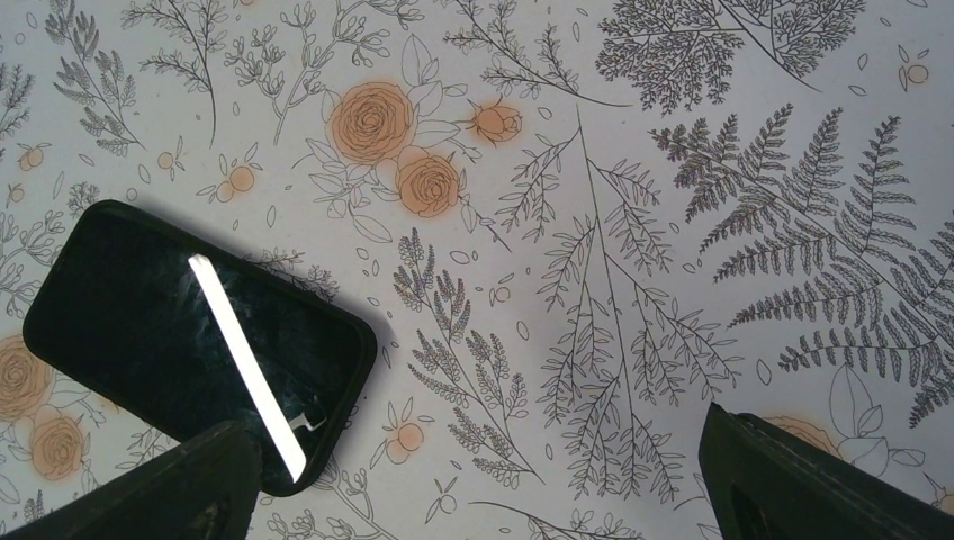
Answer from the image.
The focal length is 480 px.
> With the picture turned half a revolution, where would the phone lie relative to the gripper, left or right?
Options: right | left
right
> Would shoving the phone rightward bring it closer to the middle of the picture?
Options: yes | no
yes
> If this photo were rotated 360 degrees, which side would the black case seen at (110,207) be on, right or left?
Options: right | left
left
